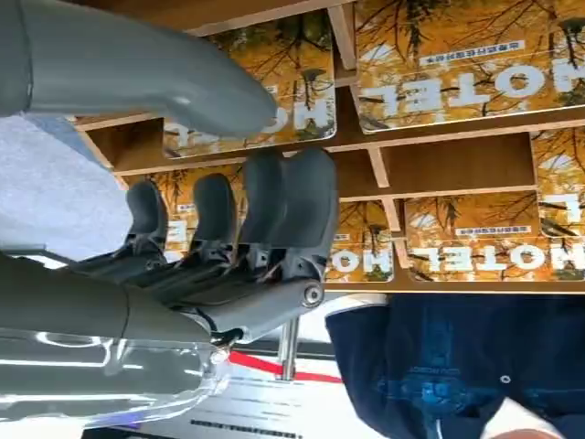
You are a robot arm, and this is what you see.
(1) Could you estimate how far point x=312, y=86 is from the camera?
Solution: 11.8 cm
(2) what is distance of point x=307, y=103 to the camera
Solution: 11.8 cm
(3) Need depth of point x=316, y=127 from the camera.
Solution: 11.5 cm
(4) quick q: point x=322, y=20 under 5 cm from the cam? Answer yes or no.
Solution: No
